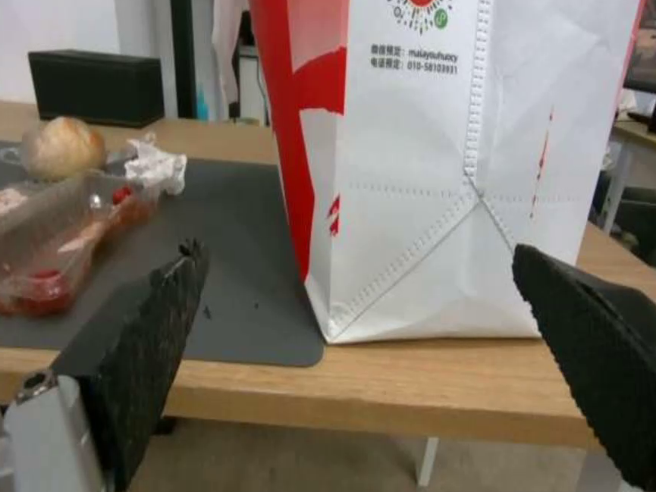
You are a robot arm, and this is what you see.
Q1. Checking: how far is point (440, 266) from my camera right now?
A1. Around 11.0 in.

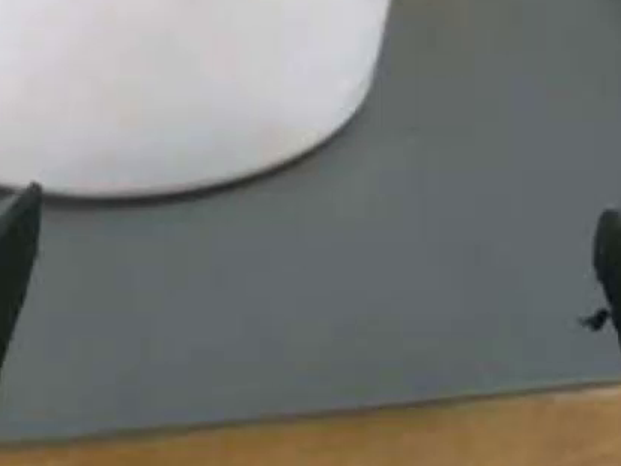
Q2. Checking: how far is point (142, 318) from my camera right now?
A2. Around 7.3 in.

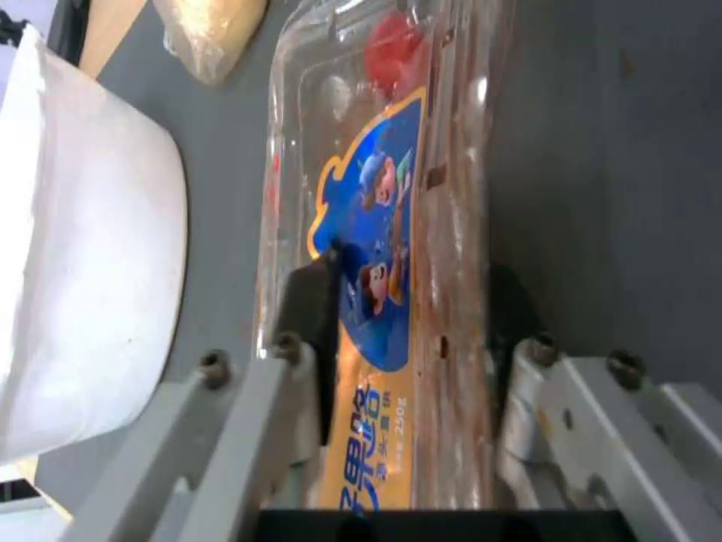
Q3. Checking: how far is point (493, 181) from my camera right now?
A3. Around 5.0 in.

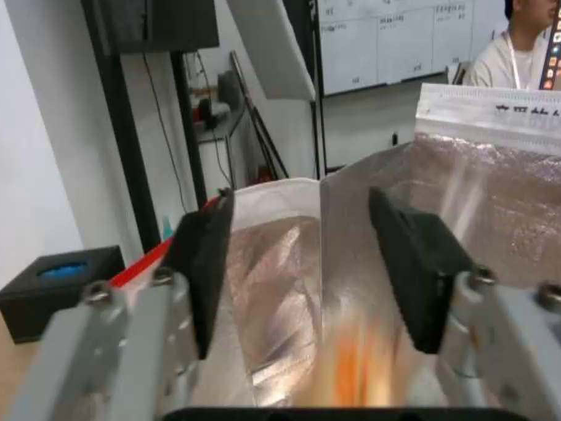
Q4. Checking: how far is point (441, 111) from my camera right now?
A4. Around 8.6 in.

